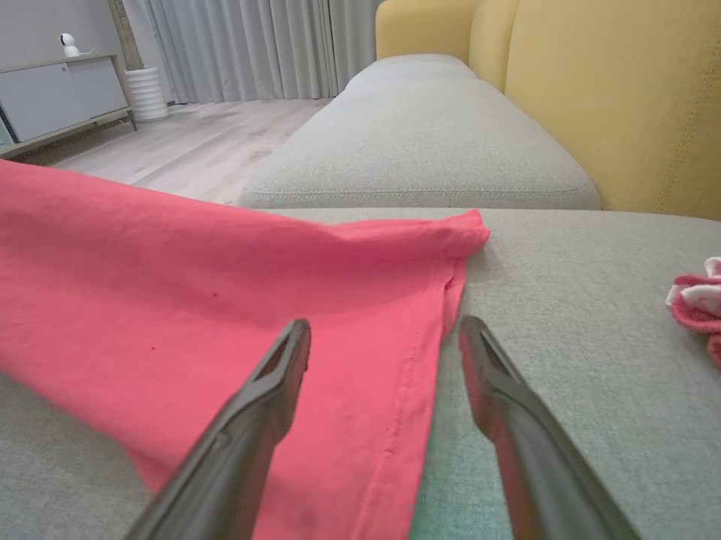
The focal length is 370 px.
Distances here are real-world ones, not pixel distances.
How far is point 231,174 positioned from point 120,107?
1.442 metres

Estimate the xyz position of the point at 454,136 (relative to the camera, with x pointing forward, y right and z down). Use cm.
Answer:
(62.8, 15.6, -22.3)

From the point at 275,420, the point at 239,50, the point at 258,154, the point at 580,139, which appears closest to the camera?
the point at 275,420

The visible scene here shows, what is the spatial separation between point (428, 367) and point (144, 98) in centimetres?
336.1

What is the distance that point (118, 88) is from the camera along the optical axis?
2.540m

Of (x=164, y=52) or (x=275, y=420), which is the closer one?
(x=275, y=420)

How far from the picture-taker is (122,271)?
209 mm

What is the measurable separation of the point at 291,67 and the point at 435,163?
10.501 ft

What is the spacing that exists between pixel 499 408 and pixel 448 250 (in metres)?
0.179

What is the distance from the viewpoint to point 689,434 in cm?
14.4

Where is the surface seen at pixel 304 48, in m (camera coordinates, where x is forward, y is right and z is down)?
(3.185, -0.453, -1.813)

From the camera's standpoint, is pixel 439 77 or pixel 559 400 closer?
pixel 559 400

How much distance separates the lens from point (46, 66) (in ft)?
6.654

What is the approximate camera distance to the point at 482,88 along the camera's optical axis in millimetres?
1063

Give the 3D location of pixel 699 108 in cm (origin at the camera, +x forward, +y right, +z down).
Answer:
(39.9, 38.2, -18.4)

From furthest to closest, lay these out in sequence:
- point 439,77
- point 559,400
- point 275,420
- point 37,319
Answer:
point 439,77 > point 37,319 > point 559,400 > point 275,420

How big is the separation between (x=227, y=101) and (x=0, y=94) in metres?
1.903

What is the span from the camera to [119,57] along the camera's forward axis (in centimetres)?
253.3

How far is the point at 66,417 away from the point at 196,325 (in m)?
0.071

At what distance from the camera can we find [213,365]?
0.594ft

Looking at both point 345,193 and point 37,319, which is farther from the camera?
point 345,193

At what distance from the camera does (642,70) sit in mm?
479

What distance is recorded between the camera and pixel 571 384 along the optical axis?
169mm
